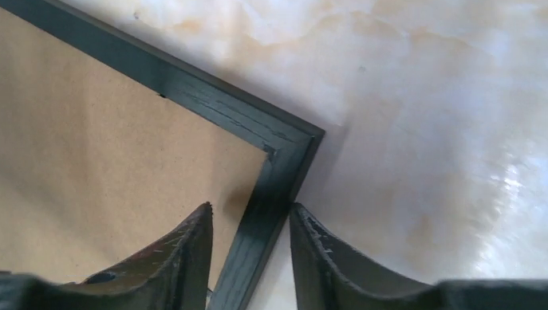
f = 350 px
Seen from the camera, of the point at column 13, row 88 and the point at column 371, row 182 the further one is the point at column 13, row 88.
Measured in 3D, the distance from the point at column 304, row 122 to the point at column 371, row 182 is 35 millimetres.
Subtracting the depth of the point at column 477, row 8 from that of the point at column 10, row 193 gives 120 millimetres.
From the look of it, the point at column 359, row 37 is 127 millimetres from the camera.
